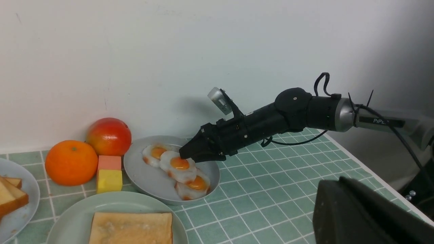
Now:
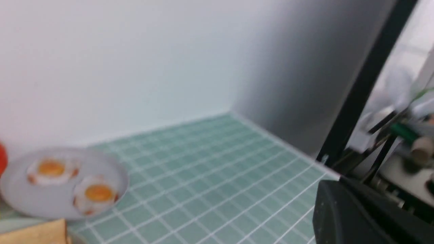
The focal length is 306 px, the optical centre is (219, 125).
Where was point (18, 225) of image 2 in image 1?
[135, 197]
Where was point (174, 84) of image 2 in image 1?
[271, 94]
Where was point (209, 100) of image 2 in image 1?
hidden
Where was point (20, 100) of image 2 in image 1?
[148, 95]
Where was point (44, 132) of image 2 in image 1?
[159, 122]
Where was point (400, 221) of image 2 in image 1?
on the gripper
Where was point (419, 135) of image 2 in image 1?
out of view
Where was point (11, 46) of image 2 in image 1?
[150, 52]
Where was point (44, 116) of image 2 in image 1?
[162, 109]
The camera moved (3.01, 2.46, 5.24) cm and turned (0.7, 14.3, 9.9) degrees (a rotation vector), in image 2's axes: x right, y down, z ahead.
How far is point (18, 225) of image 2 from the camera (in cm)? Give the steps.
In image 1: (135, 197)
Lens distortion: small
With the camera's turn undone = (135, 197) rotated by (-0.7, -14.3, -9.9) degrees = (61, 231)
Parallax in x = 61 − 18 = 43 px
Pixels from centre = 61 − 219 = -158 px
Depth = (focal length × move right − pixels from centre × move ahead) ÷ parallax = (306 × 3.01 − (-158) × 5.24) ÷ 43 = (921.06 − (-827.92)) ÷ 43 = 1748.98 ÷ 43 = 40.7 cm
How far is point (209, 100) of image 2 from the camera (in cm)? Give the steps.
In image 1: hidden, so can't triangulate
Estimated depth ≈ 88.3 cm
